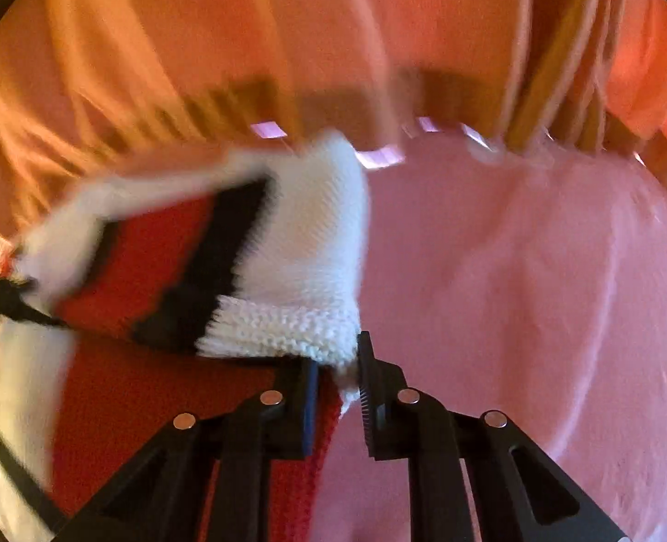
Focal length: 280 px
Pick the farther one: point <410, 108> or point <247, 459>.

Probably point <410, 108>.

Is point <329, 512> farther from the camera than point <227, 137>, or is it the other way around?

The farther one is point <227, 137>.

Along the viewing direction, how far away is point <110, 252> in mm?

It's about 210 millimetres away.

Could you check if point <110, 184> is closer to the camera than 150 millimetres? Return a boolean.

False

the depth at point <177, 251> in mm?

The camera is 192 millimetres from point <177, 251>.

